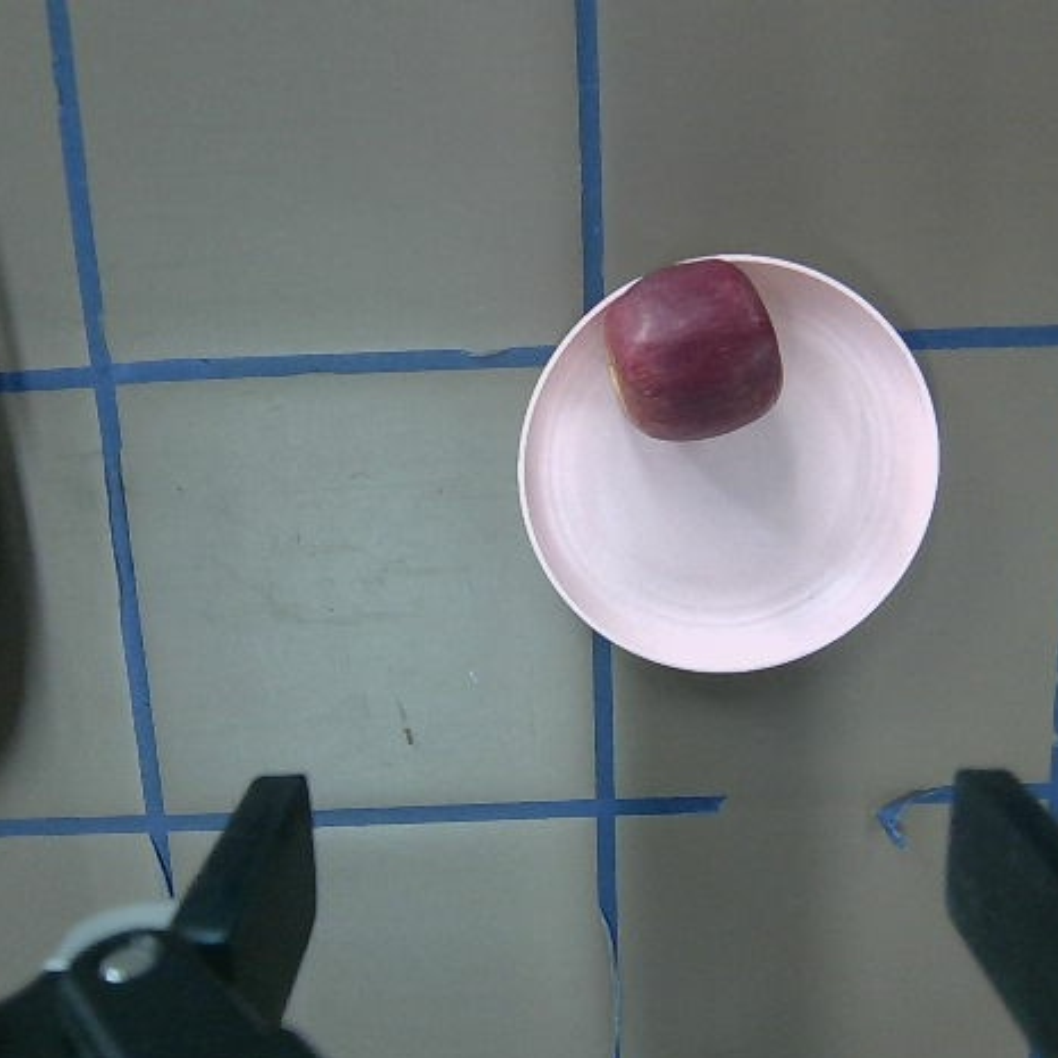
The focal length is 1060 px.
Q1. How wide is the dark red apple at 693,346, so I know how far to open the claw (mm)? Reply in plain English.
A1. Edge to edge, the dark red apple at 693,346 spans 69mm.

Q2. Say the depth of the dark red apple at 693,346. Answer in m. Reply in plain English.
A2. The distance from the camera to the dark red apple at 693,346 is 0.434m.

